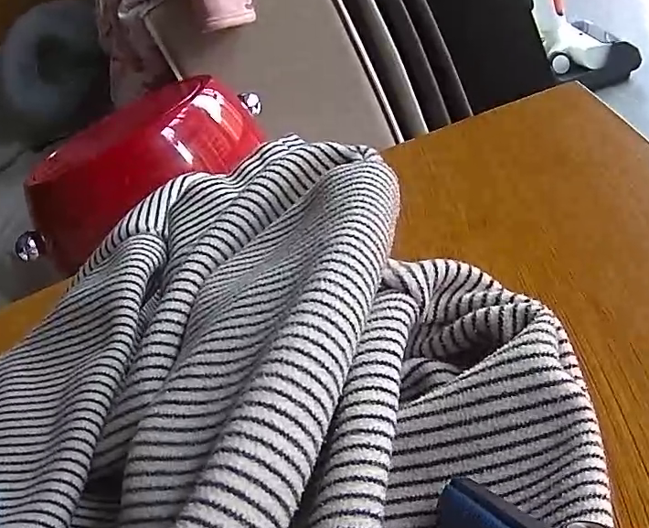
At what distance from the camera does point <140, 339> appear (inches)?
8.7 inches
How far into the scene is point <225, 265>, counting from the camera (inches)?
8.7 inches
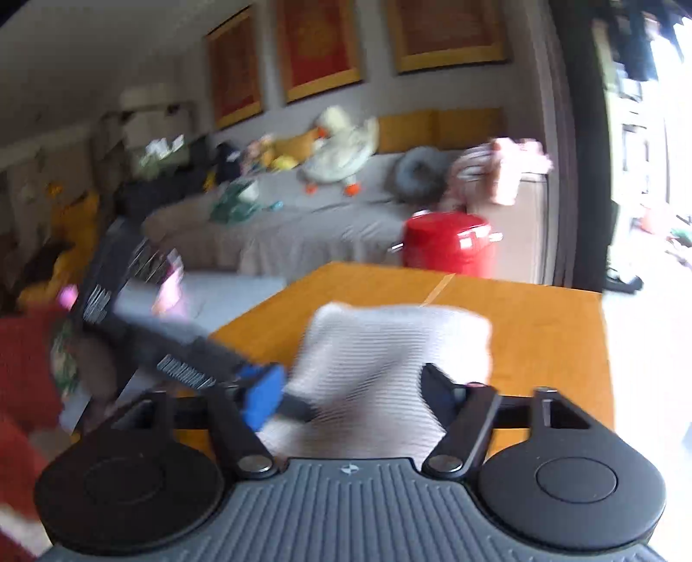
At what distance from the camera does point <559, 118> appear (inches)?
32.3 inches
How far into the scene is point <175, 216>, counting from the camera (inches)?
84.0 inches
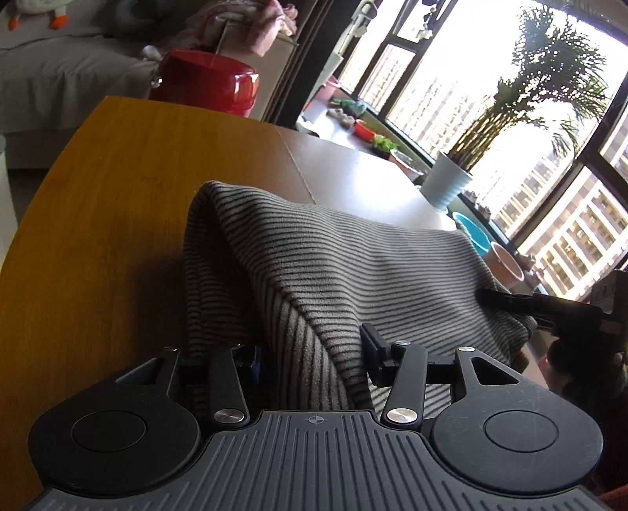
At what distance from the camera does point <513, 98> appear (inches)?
56.9 inches
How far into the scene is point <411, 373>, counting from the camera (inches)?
3.1 inches
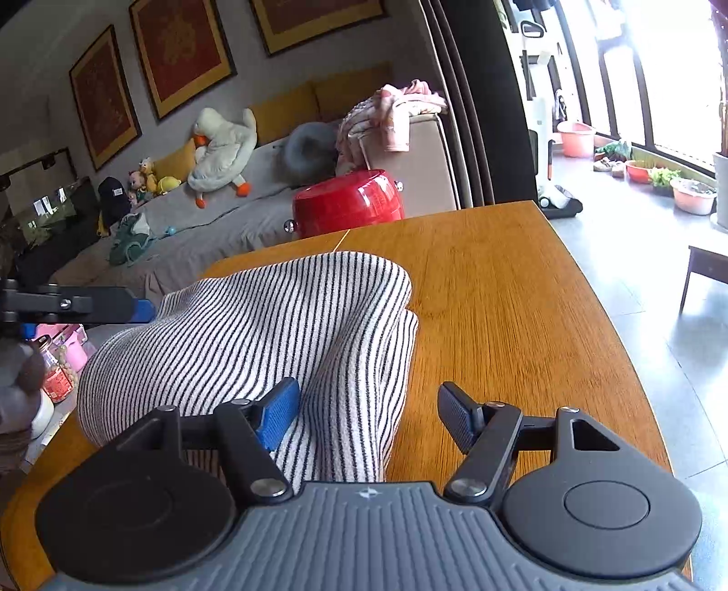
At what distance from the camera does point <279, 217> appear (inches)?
43.7 inches
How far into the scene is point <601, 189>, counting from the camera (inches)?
70.9 inches
